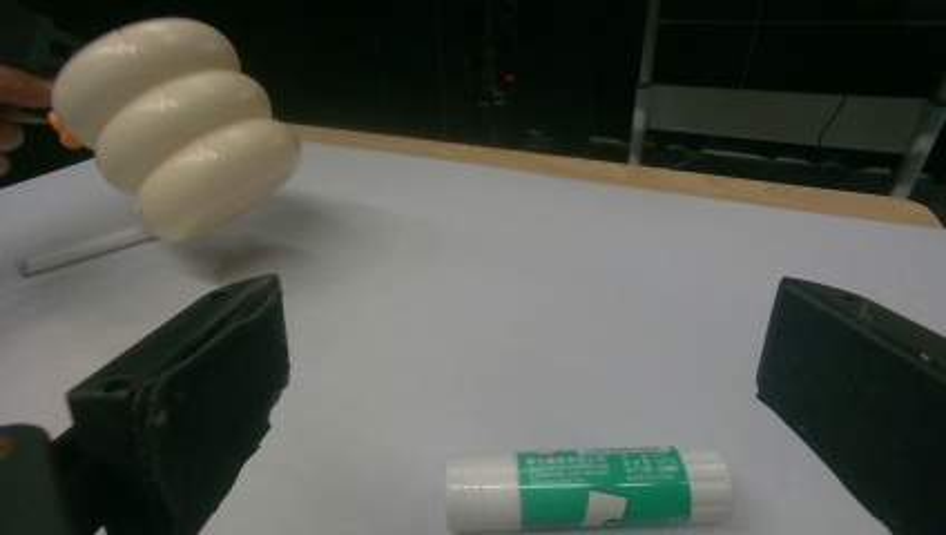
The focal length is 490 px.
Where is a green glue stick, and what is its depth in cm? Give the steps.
Position in the image: (612, 487)
Opposite edges: (446, 493), (729, 483)
Size in pixels = sqrt((729 - 446)^2 + (493 - 483)^2) = 283 px
Physical size ≈ 9.6 cm
Depth = focal length * physical size / size in pixels = 490 * 9.6 / 283 = 16.6 cm
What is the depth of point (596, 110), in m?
1.757
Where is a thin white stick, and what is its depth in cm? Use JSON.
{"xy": [81, 250], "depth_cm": 35.6}
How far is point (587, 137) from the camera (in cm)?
182.7
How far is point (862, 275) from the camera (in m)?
0.287
